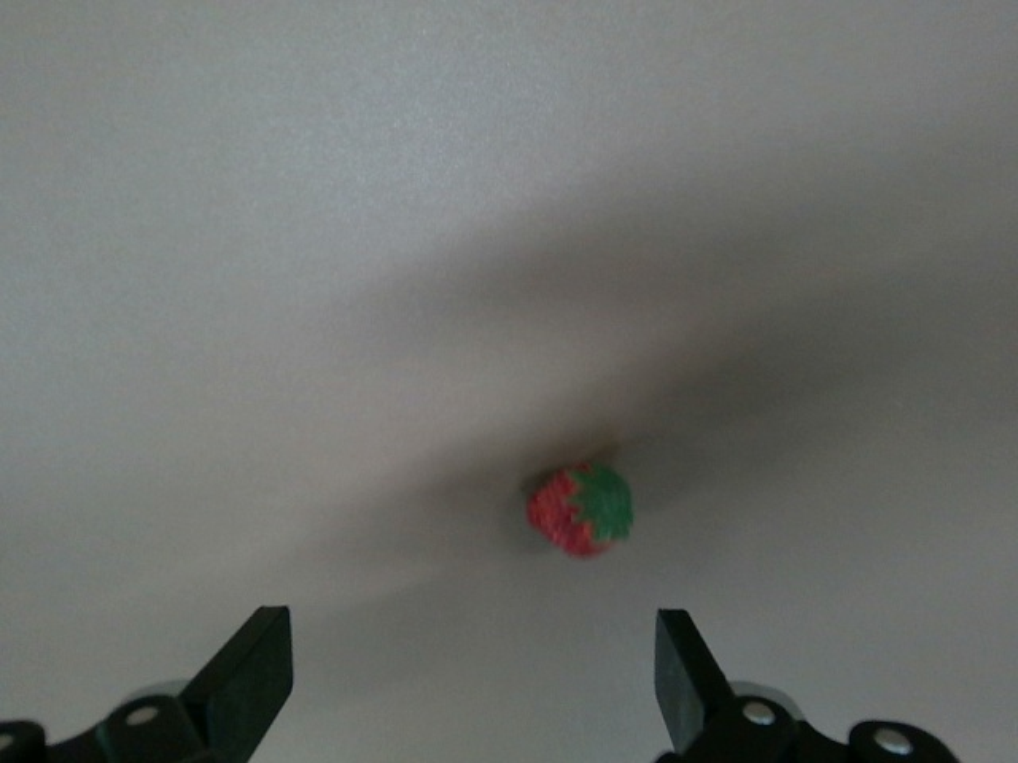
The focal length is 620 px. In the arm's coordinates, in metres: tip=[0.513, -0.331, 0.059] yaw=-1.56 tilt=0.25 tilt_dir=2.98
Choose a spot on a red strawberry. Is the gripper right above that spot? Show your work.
Red strawberry: pixel (581, 507)
Where the gripper would land: (492, 500)
Gap right in the picture: about 0.031 m
Gap up in the picture: about 0.010 m
Picture right, in the arm's axes = (cos(yaw), sin(yaw)) = (cos(-1.56), sin(-1.56)) = (0.011, -1.000)
Picture up, in the arm's axes = (-sin(yaw), cos(yaw)) = (1.000, 0.011)
Move = gap right * picture right + gap up * picture up = 0.031 * (0.011, -1.000) + 0.010 * (1.000, 0.011) = (0.010, -0.031) m
Target = tip + move = (0.513, -0.331) + (0.010, -0.031) = (0.523, -0.362) m
Length of the move = sqrt(0.010^2 + (-0.031)^2) = 0.033 m
Lined up (within 0.02 m)? 0.033 >= 0.02, so no
